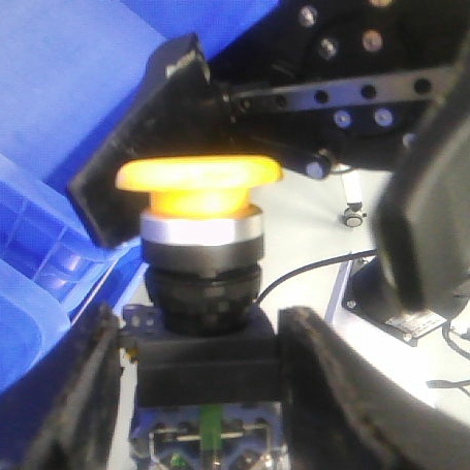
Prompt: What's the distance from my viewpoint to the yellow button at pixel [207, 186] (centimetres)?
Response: About 9.4 cm.

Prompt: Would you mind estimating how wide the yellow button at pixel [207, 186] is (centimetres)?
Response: About 1.2 cm.

